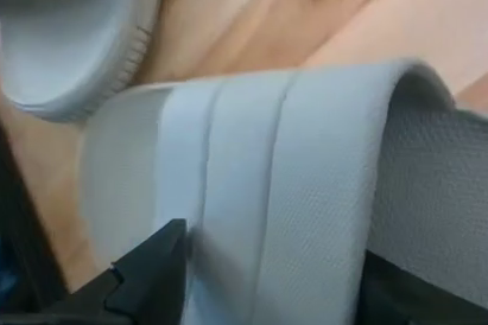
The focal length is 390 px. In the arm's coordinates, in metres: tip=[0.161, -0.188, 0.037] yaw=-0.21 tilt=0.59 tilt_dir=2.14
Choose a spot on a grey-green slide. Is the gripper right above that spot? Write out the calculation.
Grey-green slide: pixel (277, 214)
Going straight down, the gripper lands at: (244, 236)
Gap right in the picture ≈ 0.016 m
Gap up in the picture ≈ 0.007 m
Picture right, in the arm's axes = (cos(yaw), sin(yaw)) = (cos(-0.21), sin(-0.21)) = (0.978, -0.208)
Picture up, in the arm's axes = (-sin(yaw), cos(yaw)) = (0.208, 0.978)
Move = gap right * picture right + gap up * picture up = 0.016 * (0.978, -0.208) + 0.007 * (0.208, 0.978) = (0.017, 0.004) m
Goal = tip + move = (0.161, -0.188) + (0.017, 0.004) = (0.178, -0.184) m
Length of the move = sqrt(0.017^2 + 0.004^2) = 0.017 m
Lined up (within 0.02 m)? 0.017 < 0.02, so yes
